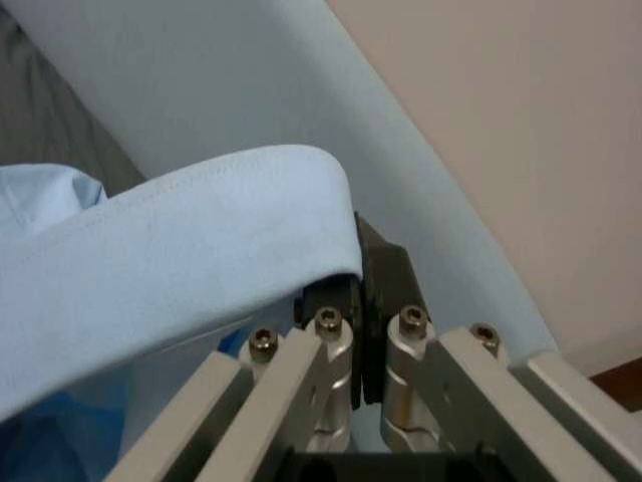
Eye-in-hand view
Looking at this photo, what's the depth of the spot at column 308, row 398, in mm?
75 mm.
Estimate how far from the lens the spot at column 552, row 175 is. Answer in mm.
472 mm.
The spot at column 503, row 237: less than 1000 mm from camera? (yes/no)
Yes.
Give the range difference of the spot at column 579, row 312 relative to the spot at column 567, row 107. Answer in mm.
83 mm.
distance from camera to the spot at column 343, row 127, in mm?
464 mm.
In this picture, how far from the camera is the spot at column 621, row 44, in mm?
396 mm.
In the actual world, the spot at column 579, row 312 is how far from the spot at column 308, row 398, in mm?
620 mm.
